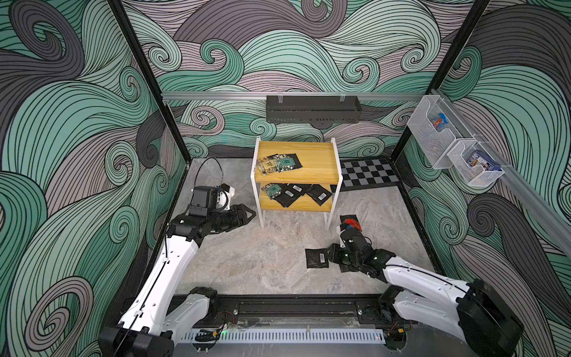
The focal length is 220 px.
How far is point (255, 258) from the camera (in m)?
0.88
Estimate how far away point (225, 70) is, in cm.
90.9
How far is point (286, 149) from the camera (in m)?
0.81
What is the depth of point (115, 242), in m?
0.73
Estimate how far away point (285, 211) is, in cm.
101.8
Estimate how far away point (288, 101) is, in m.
0.97
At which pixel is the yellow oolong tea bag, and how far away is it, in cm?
(266, 165), 74.3 cm
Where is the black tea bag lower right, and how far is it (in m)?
(319, 193), 0.877 m
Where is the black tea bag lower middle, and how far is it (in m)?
(313, 190), 0.886 m
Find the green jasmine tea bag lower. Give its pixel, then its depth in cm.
(272, 190), 88.6 cm
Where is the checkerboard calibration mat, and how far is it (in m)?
(355, 173), 1.118 m
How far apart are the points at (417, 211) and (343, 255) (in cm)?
57.2
